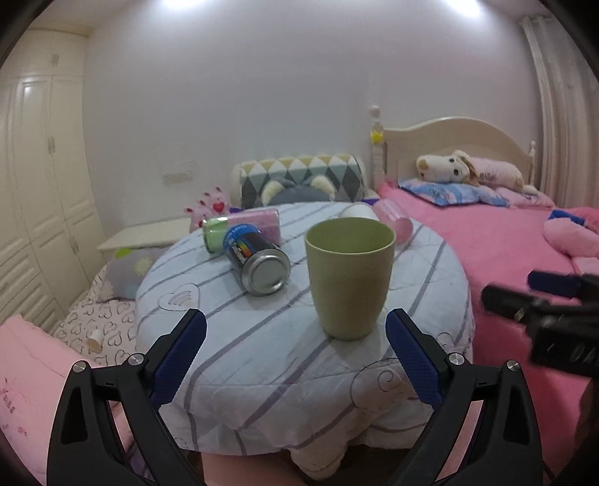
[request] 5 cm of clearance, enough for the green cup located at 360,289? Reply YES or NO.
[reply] NO
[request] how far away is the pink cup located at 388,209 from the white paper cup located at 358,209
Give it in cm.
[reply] 6.3
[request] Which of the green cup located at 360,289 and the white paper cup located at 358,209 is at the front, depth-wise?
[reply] green cup
